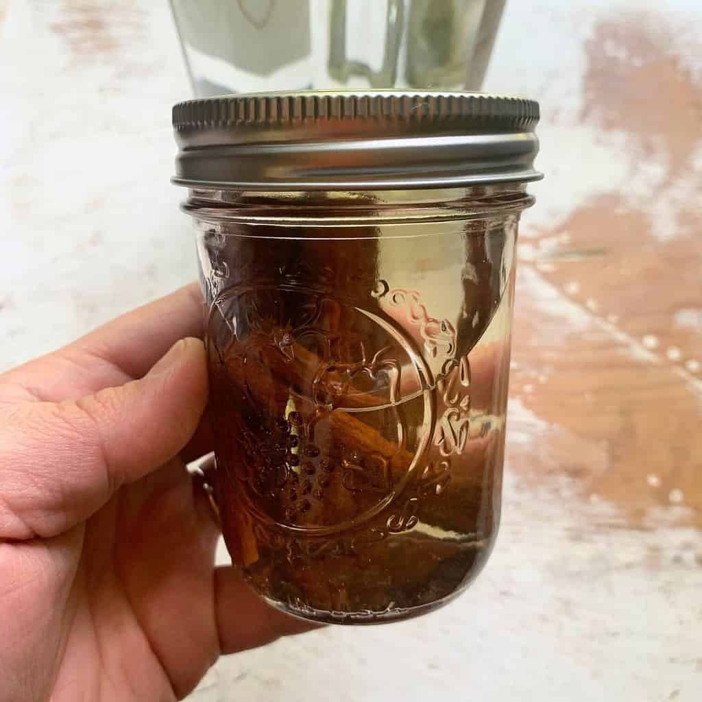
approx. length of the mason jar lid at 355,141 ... 6.6 cm.
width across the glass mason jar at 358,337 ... 6.1 cm.
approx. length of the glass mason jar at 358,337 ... 10.6 cm.
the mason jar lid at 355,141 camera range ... 19.9 cm.
